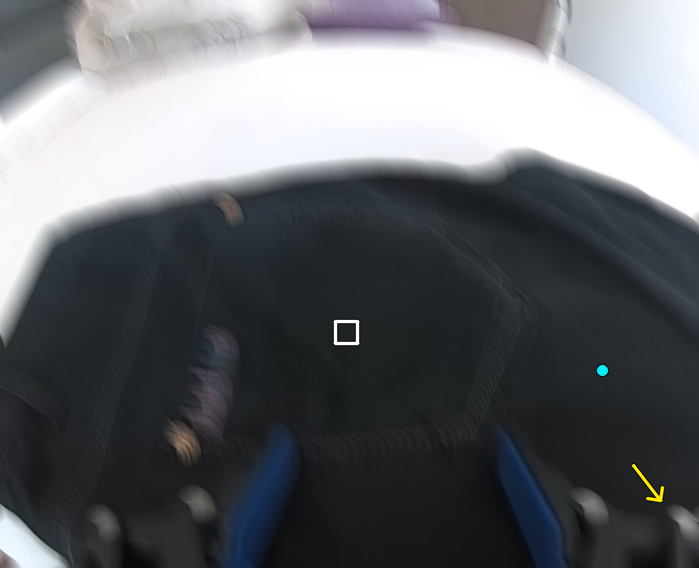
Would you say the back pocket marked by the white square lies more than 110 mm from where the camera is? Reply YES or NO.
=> YES
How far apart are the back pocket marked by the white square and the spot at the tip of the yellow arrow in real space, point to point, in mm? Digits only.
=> 146
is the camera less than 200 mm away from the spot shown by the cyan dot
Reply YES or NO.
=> YES
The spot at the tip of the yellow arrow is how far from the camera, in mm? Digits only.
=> 77
